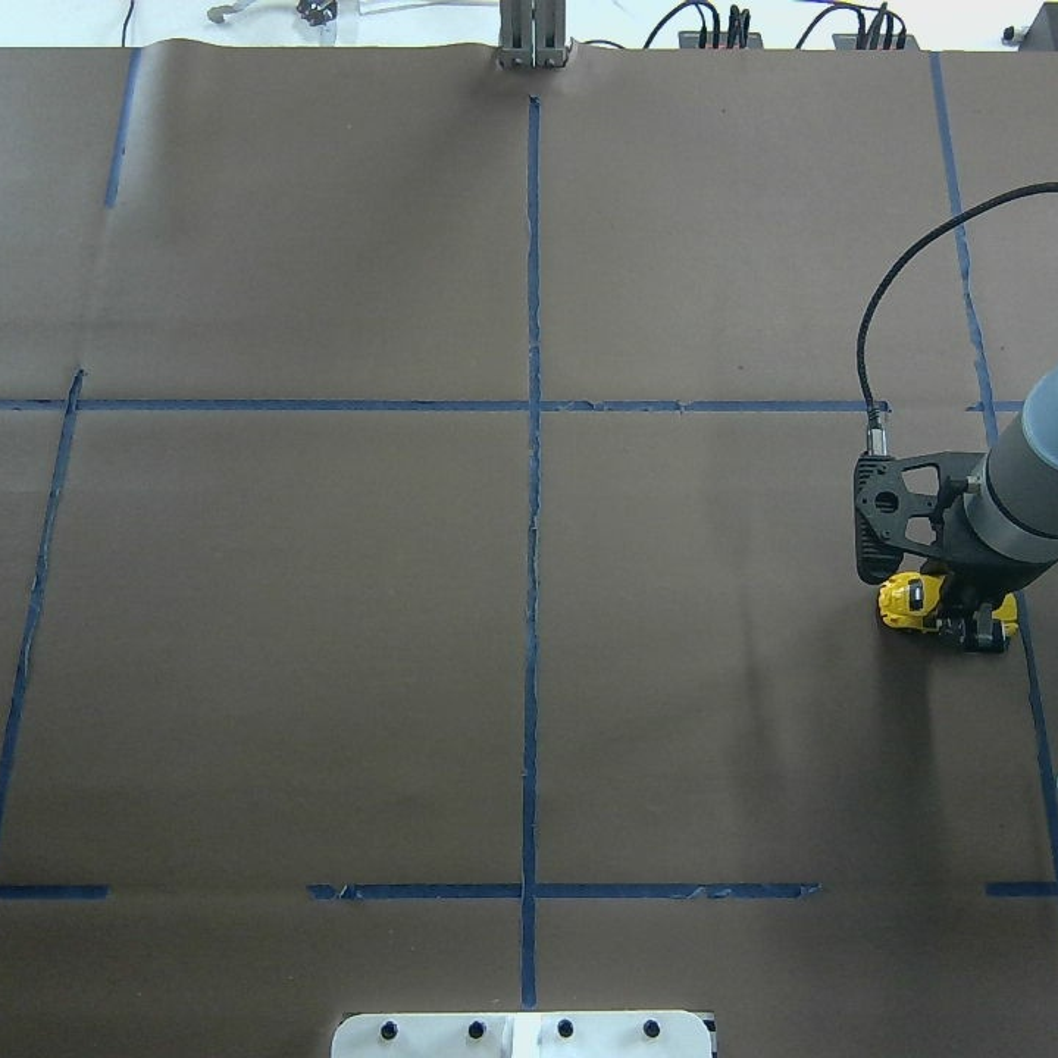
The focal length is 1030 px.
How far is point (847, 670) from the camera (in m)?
0.817
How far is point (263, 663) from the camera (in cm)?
81.8
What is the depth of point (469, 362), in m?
0.912
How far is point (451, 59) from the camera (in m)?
1.030
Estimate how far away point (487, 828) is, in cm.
77.0
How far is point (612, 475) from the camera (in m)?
0.877
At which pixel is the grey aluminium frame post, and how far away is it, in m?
(532, 34), 0.991 m
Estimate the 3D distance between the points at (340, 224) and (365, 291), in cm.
8.3
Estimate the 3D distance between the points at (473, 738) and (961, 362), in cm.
54.1
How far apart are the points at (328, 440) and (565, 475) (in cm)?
20.8
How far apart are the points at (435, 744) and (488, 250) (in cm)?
45.4
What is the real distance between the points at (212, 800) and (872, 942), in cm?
50.0
